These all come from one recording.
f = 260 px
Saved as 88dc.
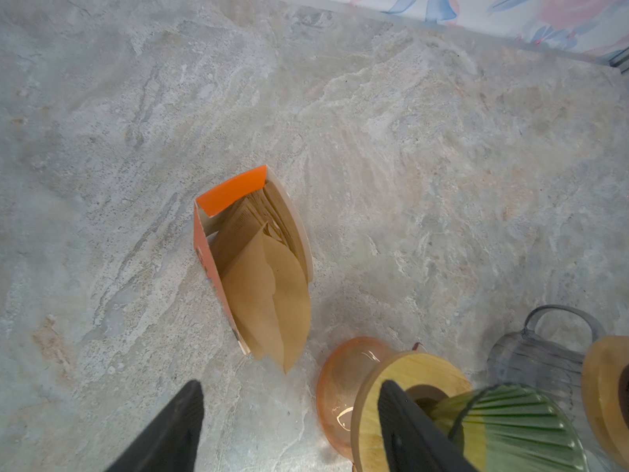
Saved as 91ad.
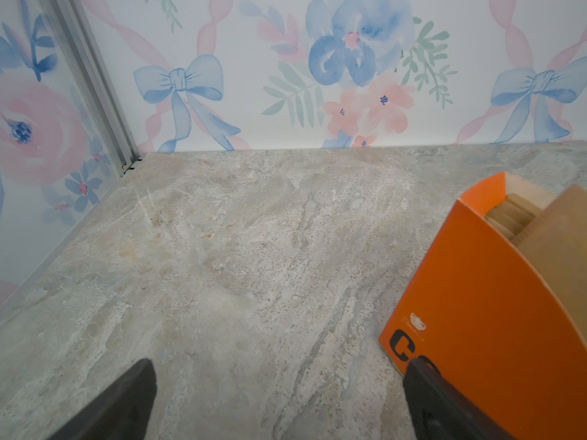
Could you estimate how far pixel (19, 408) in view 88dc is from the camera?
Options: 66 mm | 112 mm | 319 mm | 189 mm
189 mm
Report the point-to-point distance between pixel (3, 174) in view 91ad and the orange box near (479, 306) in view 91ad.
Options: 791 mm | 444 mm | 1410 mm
444 mm
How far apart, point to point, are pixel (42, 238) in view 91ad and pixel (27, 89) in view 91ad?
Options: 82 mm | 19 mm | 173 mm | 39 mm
173 mm
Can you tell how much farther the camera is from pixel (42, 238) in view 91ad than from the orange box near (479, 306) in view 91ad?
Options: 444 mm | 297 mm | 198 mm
198 mm
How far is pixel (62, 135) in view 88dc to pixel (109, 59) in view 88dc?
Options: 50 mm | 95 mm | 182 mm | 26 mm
95 mm
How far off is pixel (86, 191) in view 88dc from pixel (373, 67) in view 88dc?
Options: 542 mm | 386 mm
386 mm
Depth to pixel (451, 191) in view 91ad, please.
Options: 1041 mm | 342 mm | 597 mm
342 mm
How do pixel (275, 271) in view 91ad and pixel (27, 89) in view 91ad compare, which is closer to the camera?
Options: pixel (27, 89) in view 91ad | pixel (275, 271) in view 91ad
pixel (275, 271) in view 91ad
